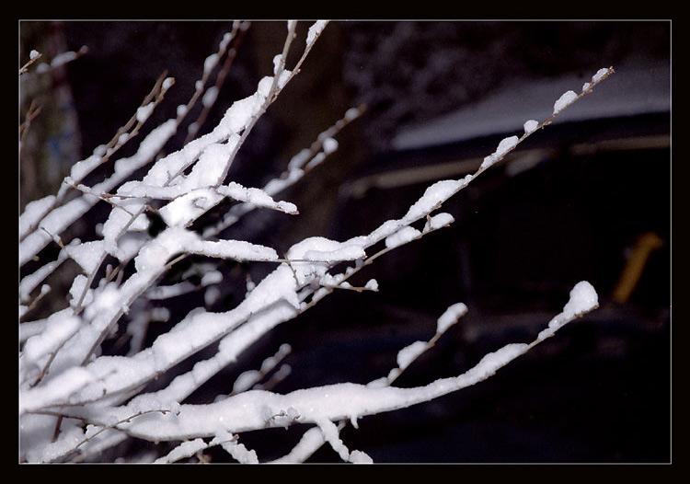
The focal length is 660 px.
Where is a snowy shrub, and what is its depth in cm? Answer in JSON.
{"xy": [133, 293], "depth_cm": 71.6}
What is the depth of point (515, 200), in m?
0.936
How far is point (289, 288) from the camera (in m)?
0.740
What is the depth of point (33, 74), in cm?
86.8
